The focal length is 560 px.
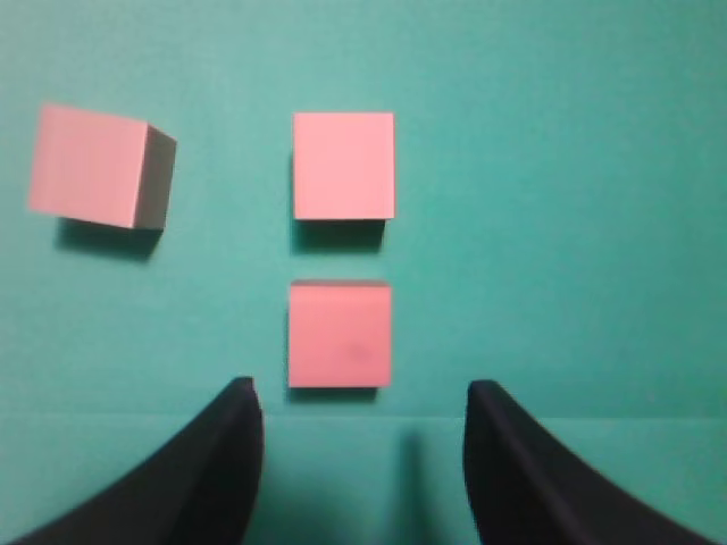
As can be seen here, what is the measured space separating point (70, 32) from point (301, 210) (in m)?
0.102

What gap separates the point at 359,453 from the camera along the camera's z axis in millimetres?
195

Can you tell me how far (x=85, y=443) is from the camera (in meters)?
0.189

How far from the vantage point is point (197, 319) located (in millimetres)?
190

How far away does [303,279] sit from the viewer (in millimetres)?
191

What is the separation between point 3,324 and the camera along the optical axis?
186mm

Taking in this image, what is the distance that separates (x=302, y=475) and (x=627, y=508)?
0.141m

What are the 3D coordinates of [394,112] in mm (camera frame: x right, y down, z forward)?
(10, -48, 193)

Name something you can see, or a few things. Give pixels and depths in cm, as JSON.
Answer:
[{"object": "green bench", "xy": [590, 226], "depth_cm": 19.8}]

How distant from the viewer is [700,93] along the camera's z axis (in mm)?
199

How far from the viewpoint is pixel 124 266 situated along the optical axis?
0.618 feet

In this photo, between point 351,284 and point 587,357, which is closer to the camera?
point 351,284

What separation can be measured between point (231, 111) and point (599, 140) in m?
0.128

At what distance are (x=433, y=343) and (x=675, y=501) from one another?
10.6cm

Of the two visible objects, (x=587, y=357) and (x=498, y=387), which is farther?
(x=587, y=357)

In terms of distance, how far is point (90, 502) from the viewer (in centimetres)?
7.3

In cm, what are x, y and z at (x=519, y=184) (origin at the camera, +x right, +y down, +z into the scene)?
(5.4, -2.4, 19.6)
